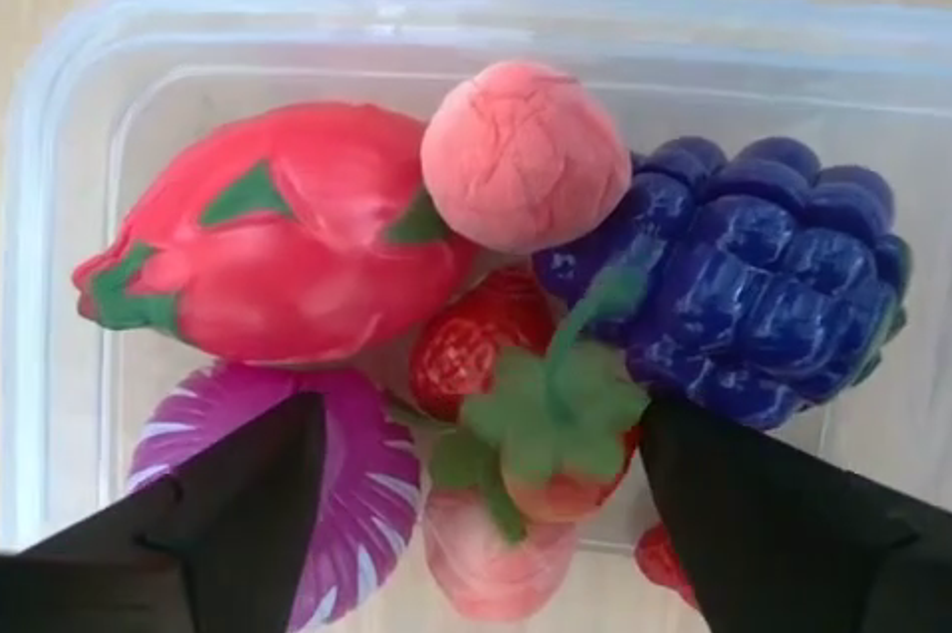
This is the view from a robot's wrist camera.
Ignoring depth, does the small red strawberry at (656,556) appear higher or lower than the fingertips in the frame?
The small red strawberry at (656,556) is lower in the frame.
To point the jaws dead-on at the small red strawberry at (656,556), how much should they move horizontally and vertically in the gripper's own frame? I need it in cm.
It's 3.7 cm to the right and 3.8 cm down in the gripper's frame.
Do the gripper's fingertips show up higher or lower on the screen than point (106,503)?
The gripper's fingertips are higher in the camera image.
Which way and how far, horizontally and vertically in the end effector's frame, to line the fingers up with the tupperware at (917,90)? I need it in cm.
To center the tupperware at (917,90) on the tool axis, the gripper moves 8.9 cm to the right and 5.4 cm up.
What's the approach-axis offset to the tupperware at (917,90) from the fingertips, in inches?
The tupperware at (917,90): 1.6 in.
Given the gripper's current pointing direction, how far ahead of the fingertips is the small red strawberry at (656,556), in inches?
That'd be 0.5 in.
